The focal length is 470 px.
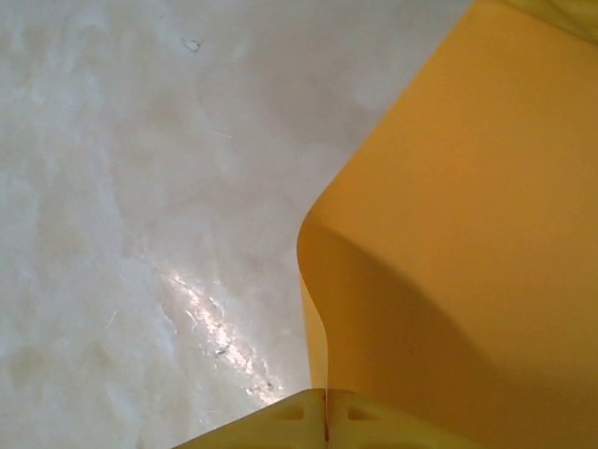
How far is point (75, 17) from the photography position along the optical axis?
0.168 m

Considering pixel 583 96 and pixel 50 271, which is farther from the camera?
pixel 50 271

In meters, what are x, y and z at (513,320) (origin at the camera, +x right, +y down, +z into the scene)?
(0.050, 0.022, 0.106)

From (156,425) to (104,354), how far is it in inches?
1.09

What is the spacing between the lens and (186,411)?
0.133 metres

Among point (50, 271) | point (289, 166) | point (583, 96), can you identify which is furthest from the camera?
point (50, 271)

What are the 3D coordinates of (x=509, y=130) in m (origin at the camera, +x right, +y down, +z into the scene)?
(0.051, -0.023, 0.113)

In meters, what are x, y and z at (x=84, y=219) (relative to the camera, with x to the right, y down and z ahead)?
(-0.069, -0.002, 0.154)

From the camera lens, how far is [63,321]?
0.151 meters

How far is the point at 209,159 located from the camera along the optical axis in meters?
0.142

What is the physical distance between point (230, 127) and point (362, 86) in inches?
1.59

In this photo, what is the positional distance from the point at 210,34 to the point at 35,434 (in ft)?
0.449

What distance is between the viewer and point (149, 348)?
13.9 centimetres

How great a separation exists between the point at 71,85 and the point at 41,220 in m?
0.047

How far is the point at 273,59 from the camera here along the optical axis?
0.458 ft

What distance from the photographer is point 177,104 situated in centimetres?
14.9

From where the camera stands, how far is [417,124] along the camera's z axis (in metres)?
0.122

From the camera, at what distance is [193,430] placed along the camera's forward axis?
131 mm

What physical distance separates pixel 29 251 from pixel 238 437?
12.2 centimetres

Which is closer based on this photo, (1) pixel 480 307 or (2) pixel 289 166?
(1) pixel 480 307

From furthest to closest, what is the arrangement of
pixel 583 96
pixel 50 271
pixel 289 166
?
pixel 50 271
pixel 289 166
pixel 583 96

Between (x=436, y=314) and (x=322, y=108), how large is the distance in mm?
64

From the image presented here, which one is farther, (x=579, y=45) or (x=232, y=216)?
(x=232, y=216)
